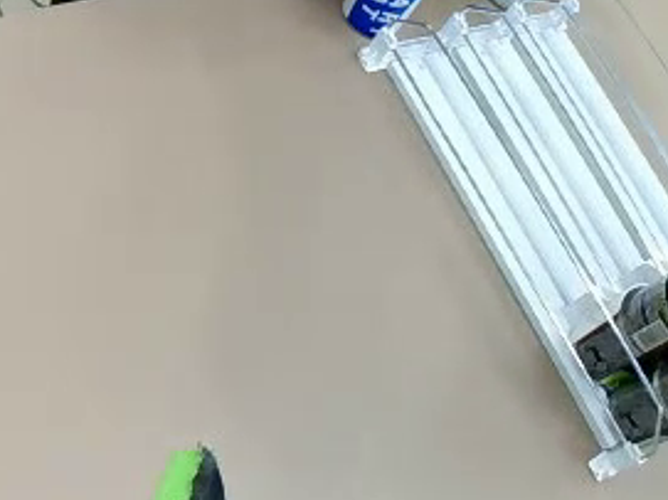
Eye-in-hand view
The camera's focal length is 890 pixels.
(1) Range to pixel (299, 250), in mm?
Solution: roughly 608 mm
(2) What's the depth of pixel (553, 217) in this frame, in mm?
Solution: roughly 705 mm
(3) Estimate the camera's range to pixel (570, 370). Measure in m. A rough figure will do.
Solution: roughly 0.65 m
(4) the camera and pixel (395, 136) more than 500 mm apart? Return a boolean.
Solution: true
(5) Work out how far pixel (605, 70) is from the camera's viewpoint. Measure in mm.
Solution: roughly 820 mm
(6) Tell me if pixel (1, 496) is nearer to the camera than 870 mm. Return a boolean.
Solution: true
